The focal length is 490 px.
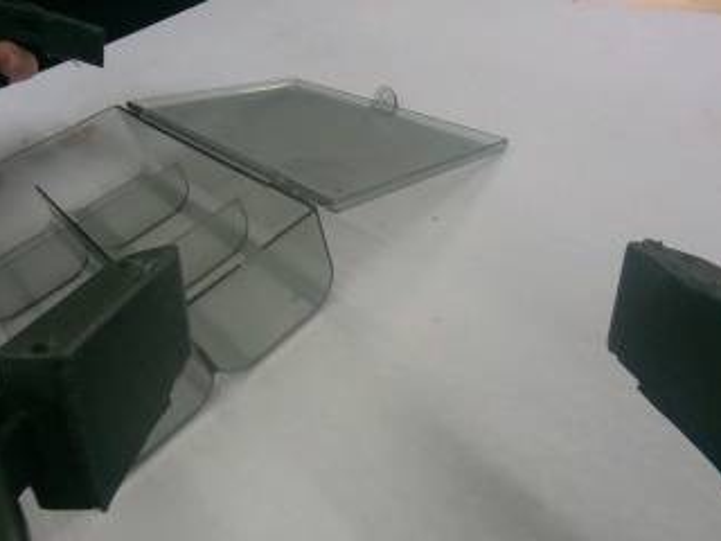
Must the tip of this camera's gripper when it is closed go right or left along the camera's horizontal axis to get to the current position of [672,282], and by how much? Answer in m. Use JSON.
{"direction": "right", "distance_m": 0.042}

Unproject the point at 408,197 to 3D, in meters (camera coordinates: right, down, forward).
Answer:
(0.024, -0.036, 0.242)

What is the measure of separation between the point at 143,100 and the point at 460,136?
259 mm

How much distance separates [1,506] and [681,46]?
0.386m

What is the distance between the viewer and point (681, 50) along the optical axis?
30.1 cm

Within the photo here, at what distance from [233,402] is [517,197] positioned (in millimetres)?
153

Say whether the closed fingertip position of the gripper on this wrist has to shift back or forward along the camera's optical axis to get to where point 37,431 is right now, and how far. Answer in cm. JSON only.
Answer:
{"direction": "back", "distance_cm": 5.0}

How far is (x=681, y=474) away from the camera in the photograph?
0.437ft

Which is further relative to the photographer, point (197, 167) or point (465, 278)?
point (197, 167)

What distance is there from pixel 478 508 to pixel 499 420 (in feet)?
0.092

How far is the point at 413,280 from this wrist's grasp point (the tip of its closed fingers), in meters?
0.090

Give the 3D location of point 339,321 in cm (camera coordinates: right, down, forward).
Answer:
(-0.8, 2.0, 19.3)

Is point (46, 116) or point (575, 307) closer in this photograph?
point (575, 307)

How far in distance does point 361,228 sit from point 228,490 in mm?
125

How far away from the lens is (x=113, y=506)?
6.10 inches

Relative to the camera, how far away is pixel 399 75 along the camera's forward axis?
0.342 metres

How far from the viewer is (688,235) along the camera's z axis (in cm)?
19.4

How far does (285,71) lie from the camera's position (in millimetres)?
383

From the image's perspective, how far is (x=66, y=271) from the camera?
0.243 metres

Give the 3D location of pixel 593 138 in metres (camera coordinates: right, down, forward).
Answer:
(0.120, -0.068, 0.251)

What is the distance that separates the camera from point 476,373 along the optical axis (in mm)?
166

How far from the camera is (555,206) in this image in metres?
0.219

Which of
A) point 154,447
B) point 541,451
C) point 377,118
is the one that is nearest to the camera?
point 541,451

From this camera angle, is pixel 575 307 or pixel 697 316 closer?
pixel 697 316

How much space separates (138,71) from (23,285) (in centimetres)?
27.3

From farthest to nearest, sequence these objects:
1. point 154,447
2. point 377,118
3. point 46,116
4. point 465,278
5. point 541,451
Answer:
point 46,116
point 377,118
point 465,278
point 154,447
point 541,451

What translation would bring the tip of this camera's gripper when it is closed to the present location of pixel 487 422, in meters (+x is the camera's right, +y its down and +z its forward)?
(0.030, 0.041, 0.041)
